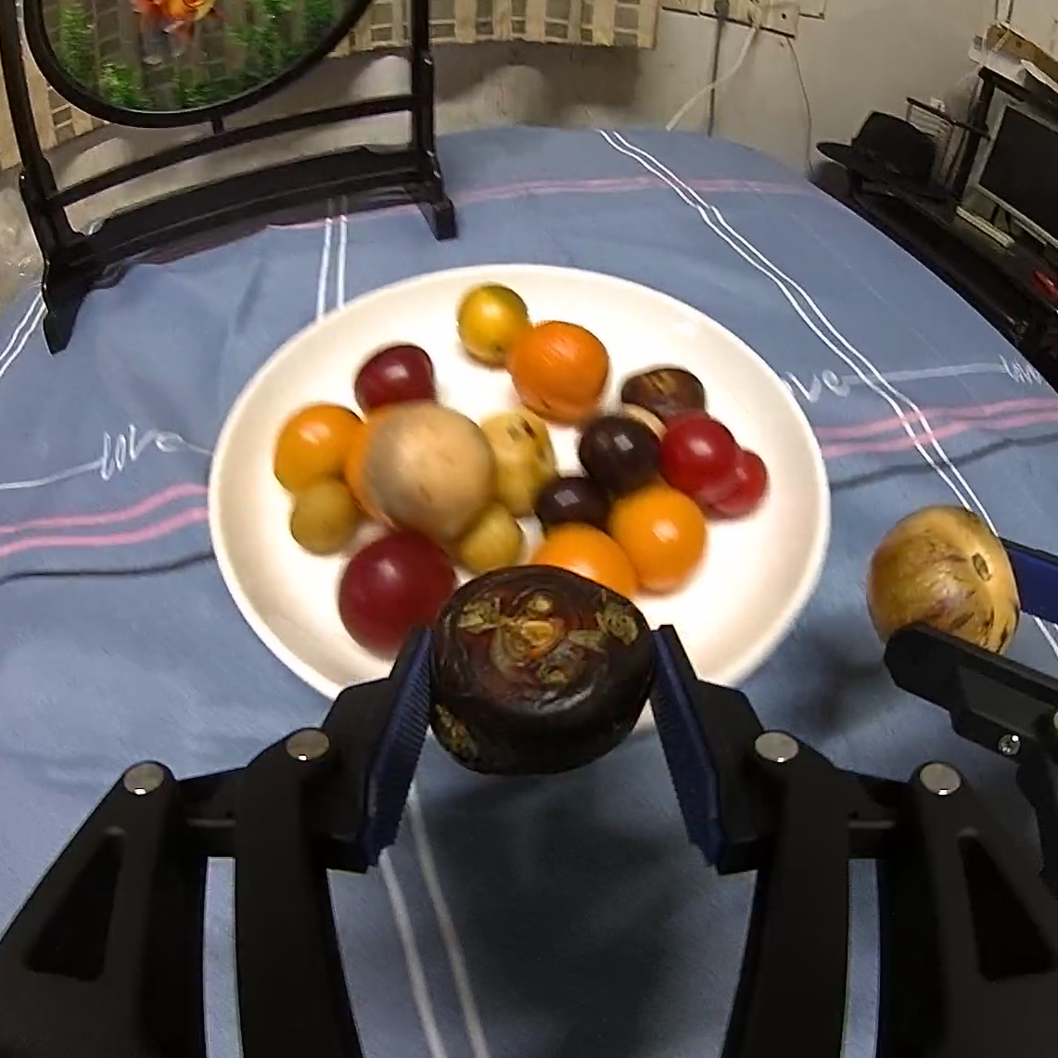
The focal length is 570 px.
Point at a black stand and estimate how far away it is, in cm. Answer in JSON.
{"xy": [366, 177], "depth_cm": 41.5}
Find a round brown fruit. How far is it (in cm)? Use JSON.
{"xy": [938, 567], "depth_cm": 10.5}
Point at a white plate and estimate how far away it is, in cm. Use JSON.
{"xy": [753, 583], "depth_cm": 20.4}
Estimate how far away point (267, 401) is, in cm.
24.0
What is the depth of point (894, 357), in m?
0.320
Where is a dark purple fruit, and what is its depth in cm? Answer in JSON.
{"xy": [567, 500], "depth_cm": 20.0}
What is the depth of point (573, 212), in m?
0.427
